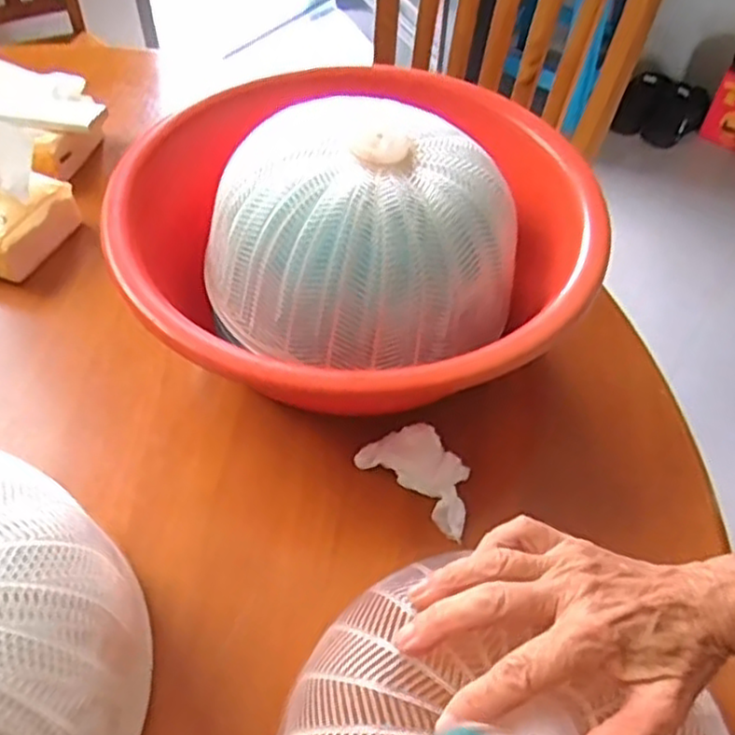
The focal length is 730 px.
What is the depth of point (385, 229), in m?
0.488
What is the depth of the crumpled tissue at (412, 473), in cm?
52.4
